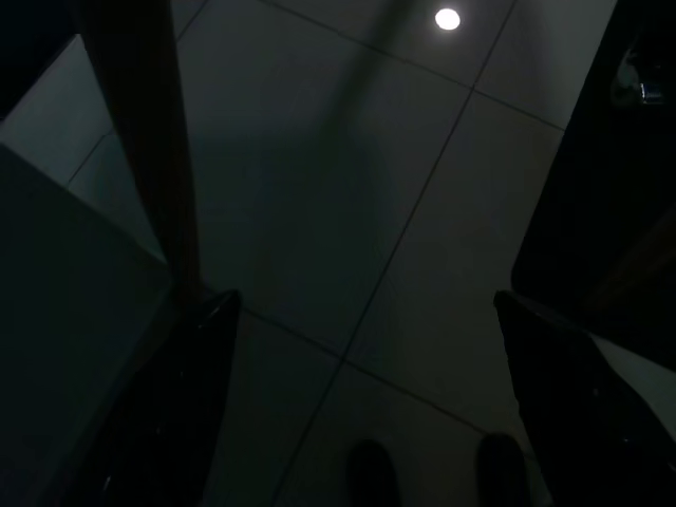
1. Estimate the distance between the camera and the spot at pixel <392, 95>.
0.852m
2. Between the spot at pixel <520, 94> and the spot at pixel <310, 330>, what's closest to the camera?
the spot at pixel <310, 330>
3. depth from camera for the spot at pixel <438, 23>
0.887m
